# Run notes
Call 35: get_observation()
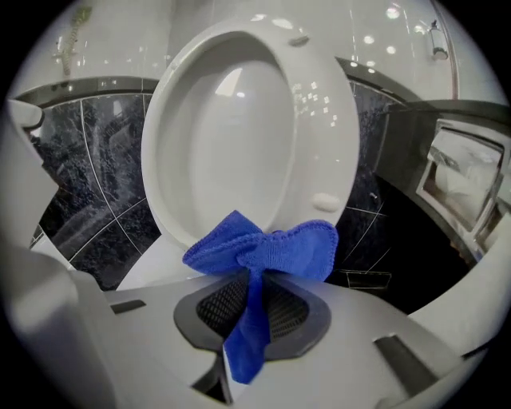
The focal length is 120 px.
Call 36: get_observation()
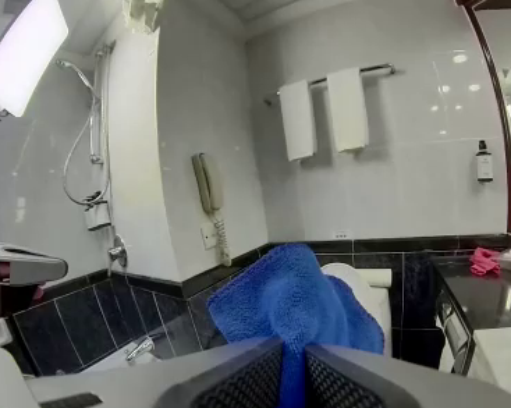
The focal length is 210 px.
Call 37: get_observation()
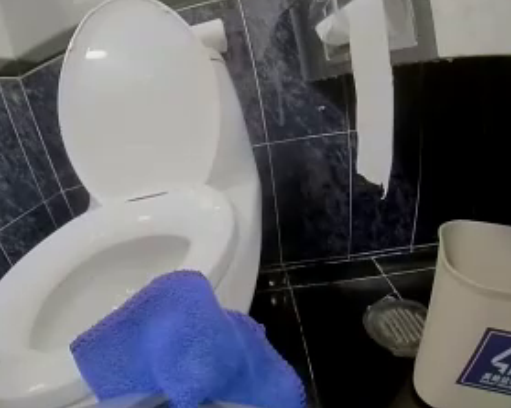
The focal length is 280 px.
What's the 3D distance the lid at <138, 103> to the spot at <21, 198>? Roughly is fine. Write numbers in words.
forty-six centimetres
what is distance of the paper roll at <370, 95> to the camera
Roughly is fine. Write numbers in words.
thirty-seven centimetres
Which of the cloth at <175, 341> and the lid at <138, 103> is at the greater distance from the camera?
the lid
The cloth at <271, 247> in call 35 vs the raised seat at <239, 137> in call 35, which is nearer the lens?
the cloth
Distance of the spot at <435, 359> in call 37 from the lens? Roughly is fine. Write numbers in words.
forty-two centimetres
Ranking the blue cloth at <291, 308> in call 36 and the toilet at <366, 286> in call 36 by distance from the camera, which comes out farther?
the toilet
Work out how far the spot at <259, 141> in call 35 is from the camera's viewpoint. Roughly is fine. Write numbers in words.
fifteen centimetres
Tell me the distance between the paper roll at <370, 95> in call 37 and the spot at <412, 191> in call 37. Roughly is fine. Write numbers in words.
sixty-three centimetres
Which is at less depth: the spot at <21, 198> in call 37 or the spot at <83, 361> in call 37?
the spot at <83, 361> in call 37
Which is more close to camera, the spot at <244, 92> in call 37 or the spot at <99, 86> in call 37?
the spot at <99, 86> in call 37
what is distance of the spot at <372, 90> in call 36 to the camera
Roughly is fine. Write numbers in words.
seventy-nine centimetres
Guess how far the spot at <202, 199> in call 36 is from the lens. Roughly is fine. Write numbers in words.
seventy-nine centimetres
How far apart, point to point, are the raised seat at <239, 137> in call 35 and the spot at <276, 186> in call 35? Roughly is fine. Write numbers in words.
nine centimetres
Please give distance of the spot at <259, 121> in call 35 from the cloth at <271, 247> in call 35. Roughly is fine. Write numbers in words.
sixteen centimetres
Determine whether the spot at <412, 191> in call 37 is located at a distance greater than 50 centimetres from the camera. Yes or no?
yes
